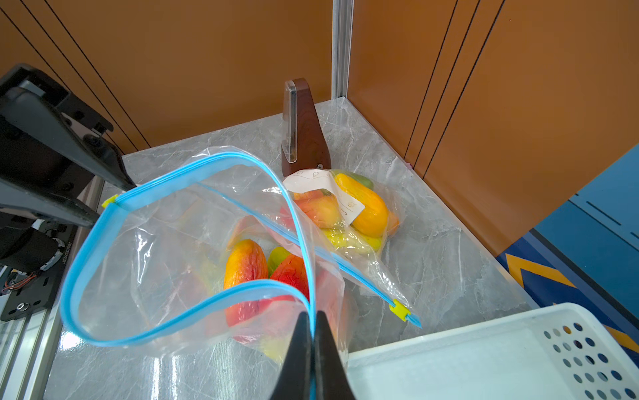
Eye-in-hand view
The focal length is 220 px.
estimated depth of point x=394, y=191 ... 0.494 m
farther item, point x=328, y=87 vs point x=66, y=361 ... point x=328, y=87
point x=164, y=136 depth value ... 0.673 m
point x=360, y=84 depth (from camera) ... 0.675 m
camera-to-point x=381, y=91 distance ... 0.589 m
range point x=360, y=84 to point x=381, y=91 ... 0.111 m
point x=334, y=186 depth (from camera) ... 0.348 m
